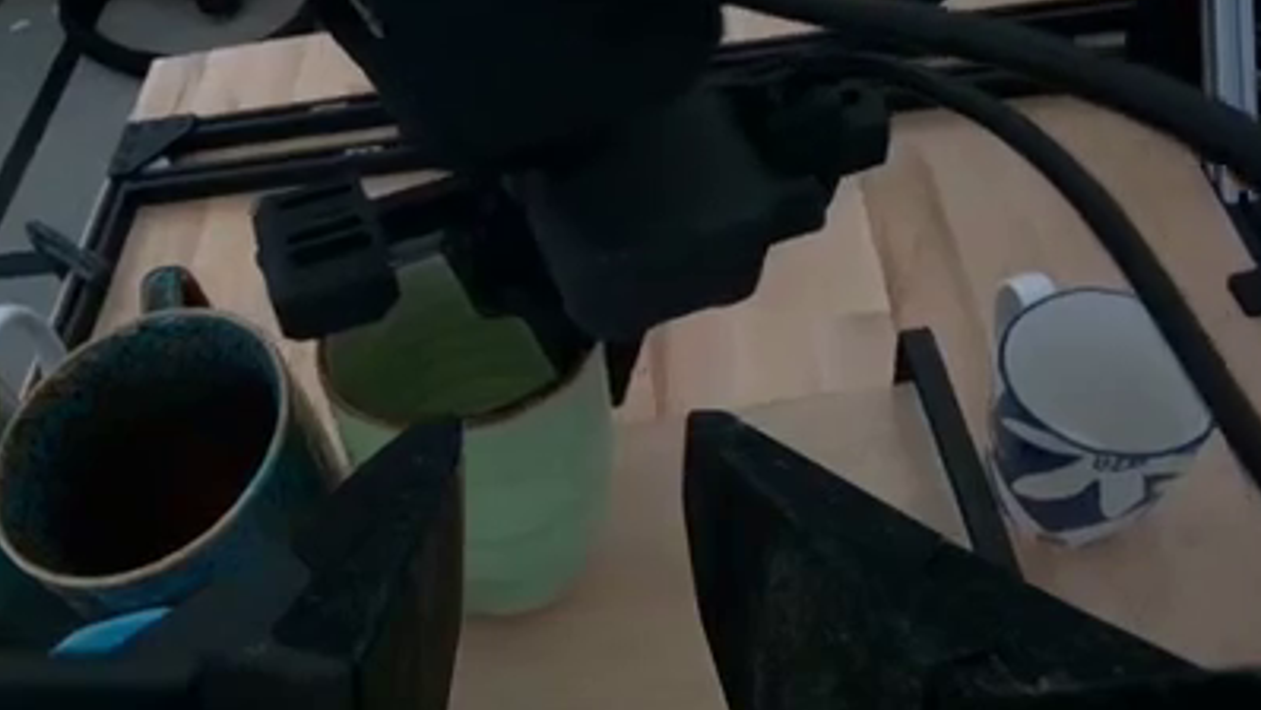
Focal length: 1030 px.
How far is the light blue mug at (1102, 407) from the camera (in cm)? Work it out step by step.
Real span: about 11.0 cm
Opposite edges: (1102, 290), (1102, 537)
Apparent span = 537 - 290 = 247 px
Depth = focal length * real span / apparent span = 1030 * 11.0 / 247 = 45.9 cm
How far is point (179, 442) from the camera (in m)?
0.375
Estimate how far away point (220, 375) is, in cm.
36.1
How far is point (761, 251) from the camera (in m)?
0.238
